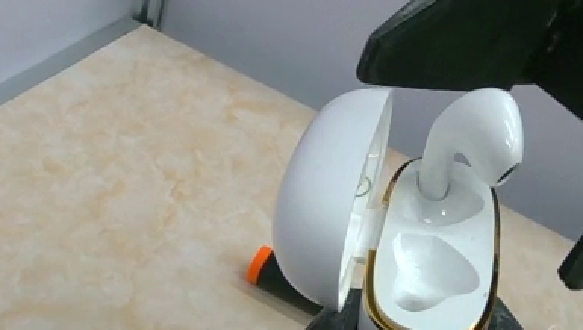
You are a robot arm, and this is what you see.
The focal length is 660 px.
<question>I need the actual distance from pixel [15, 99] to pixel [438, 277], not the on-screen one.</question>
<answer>632 millimeters.</answer>
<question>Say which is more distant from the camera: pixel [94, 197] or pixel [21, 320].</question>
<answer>Pixel [94, 197].</answer>
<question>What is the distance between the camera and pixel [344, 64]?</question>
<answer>843 millimeters.</answer>
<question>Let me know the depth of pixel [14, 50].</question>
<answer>711 millimeters.</answer>
